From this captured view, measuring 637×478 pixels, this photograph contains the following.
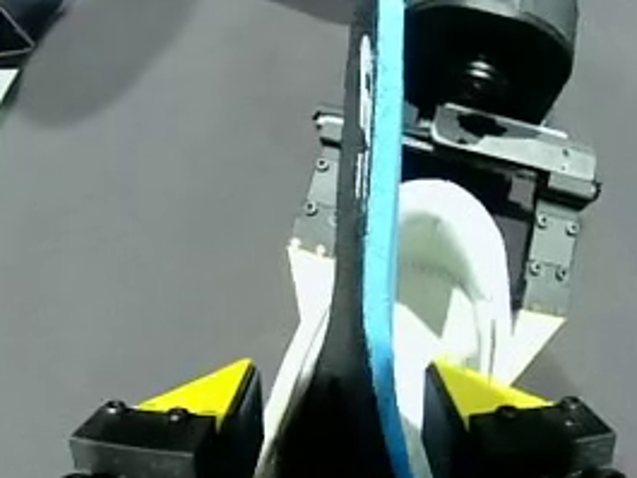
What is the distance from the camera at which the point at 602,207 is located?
0.26 meters

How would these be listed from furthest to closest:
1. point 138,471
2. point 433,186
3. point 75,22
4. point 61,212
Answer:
point 75,22
point 61,212
point 433,186
point 138,471

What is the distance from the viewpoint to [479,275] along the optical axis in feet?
0.48

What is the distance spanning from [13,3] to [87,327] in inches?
73.61

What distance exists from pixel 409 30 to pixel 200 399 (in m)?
0.14

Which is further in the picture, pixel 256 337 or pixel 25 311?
pixel 25 311

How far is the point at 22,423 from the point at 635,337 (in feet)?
1.14

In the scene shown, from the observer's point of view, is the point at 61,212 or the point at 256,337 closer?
the point at 256,337

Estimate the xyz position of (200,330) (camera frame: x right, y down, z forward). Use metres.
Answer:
(-0.063, 0.050, 0.266)

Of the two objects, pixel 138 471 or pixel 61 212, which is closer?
pixel 138 471

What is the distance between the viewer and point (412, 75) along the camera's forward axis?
0.634ft

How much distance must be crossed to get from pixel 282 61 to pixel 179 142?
90 mm

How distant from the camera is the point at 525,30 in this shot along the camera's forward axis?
0.480ft

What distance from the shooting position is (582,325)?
9.25 inches

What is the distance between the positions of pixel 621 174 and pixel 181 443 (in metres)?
0.28

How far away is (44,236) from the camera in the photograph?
0.998 ft

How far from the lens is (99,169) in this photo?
1.043 ft

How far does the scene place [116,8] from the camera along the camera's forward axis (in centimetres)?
38.7

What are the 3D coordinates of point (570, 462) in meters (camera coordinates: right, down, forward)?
(0.043, 0.040, 0.075)

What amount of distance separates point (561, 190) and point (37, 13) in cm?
199.4

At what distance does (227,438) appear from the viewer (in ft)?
0.30

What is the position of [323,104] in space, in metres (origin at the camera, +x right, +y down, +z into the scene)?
(0.003, -0.084, 0.311)

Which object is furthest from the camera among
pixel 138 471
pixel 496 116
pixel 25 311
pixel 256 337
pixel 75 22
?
pixel 75 22
